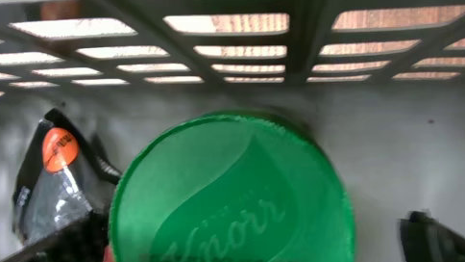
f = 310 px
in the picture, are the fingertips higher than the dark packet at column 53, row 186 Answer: no
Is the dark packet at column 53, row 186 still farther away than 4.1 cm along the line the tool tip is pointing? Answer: yes
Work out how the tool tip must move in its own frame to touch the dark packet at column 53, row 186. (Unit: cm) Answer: left by 9.9 cm / down by 2.4 cm / forward by 5.1 cm
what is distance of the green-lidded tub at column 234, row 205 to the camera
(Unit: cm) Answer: about 8.9 cm
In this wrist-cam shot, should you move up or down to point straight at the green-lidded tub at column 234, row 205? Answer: up
